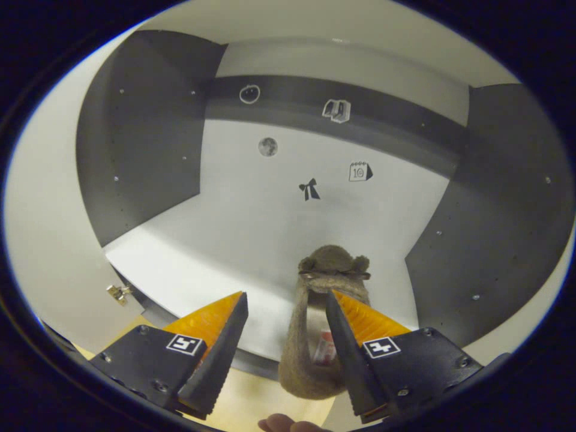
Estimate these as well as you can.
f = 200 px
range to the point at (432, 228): 27.1 centimeters
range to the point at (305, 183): 34.4 centimeters
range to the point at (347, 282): 16.2 centimeters
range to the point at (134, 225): 25.9 centimeters
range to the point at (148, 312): 28.5 centimeters
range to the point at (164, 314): 29.7 centimeters
